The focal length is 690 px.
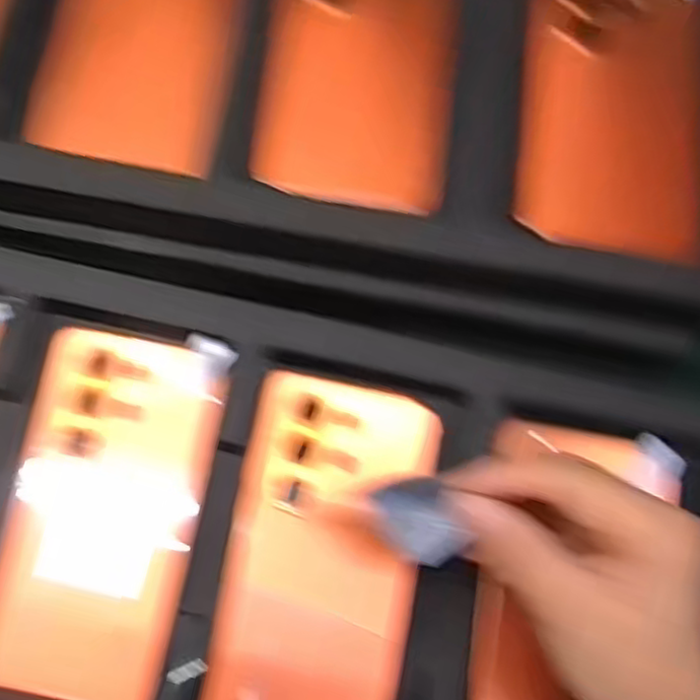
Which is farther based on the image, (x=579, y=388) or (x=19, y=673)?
(x=579, y=388)

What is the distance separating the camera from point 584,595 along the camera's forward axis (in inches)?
10.33

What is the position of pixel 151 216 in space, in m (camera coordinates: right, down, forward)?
(-0.102, -0.068, 0.348)

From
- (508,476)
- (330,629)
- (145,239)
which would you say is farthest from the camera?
(145,239)

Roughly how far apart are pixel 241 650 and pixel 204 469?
8.4 cm

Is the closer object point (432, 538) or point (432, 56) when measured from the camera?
point (432, 538)

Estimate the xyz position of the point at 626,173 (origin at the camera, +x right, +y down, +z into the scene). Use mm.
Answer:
(123, -79, 363)

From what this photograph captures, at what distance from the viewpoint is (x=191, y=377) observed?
1.074 feet

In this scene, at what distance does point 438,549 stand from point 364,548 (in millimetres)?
51

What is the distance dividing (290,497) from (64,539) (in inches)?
4.22

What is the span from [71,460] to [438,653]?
19.2 cm

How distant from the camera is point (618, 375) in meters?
0.364

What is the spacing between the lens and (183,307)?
36.5cm

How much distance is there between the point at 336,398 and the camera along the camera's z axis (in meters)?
0.340

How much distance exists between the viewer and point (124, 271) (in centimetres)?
35.2

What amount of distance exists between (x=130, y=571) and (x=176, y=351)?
0.108m

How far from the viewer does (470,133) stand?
36.3 cm

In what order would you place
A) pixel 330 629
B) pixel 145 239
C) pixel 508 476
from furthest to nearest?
pixel 145 239 → pixel 330 629 → pixel 508 476

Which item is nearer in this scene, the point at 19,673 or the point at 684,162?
the point at 19,673

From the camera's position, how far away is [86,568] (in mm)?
292

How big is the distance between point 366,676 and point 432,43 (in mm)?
303

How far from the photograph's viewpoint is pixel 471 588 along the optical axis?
1.068 ft

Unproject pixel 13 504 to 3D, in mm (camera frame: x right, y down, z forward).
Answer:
(-155, 71, 291)
